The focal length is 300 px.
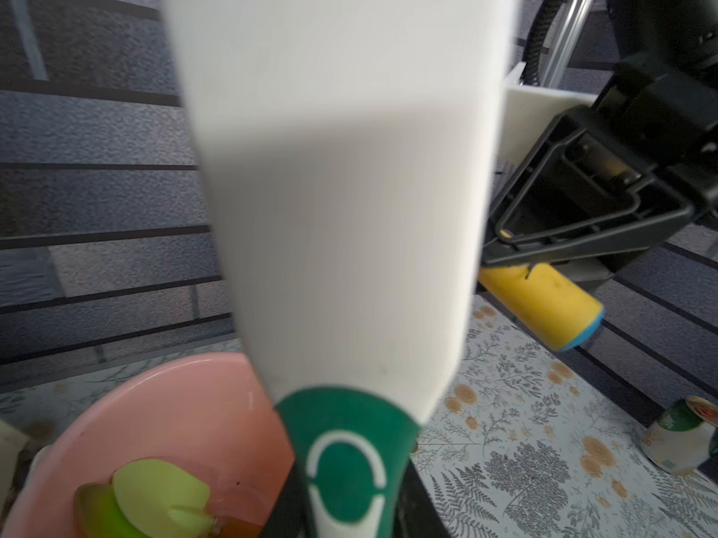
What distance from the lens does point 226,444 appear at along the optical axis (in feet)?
1.047

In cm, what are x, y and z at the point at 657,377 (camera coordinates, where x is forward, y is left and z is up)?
(61.9, -58.6, -20.1)

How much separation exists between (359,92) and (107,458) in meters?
0.332

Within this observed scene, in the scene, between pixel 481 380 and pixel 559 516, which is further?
pixel 481 380

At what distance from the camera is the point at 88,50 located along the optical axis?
0.321 m

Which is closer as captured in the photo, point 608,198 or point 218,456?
point 608,198

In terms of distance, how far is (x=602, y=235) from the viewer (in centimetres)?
12.7

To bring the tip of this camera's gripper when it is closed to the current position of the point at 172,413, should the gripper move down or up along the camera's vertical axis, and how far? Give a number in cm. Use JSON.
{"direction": "down", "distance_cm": 7.9}

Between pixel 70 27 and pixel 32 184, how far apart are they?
0.173m

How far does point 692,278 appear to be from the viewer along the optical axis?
0.558 metres

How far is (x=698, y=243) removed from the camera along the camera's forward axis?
545 mm

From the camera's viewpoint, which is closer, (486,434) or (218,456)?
(218,456)

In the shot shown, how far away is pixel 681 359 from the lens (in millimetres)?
584

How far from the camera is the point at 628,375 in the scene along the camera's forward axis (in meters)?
0.658

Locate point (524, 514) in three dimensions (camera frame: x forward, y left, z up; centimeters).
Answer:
(42.1, -22.4, -31.3)

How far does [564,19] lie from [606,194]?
2.496 ft

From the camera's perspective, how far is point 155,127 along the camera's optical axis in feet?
1.266

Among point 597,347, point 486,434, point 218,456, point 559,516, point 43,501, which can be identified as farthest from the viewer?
point 597,347

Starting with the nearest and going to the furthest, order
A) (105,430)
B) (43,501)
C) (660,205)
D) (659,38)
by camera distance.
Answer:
1. (660,205)
2. (659,38)
3. (43,501)
4. (105,430)

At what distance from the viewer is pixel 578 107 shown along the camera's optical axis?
0.152 metres

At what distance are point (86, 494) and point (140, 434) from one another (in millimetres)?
49

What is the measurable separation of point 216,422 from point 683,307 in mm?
787

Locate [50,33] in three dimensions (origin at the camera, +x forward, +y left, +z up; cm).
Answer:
(30.0, 32.0, 22.9)

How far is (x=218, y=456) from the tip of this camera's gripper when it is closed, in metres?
0.303

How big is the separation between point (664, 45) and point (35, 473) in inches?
17.44

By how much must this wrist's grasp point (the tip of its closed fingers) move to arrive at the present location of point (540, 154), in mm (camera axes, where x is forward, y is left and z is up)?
(52, -90, 101)

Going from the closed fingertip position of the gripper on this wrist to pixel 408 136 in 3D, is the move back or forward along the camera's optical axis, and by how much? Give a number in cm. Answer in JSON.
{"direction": "back", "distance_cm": 5.4}
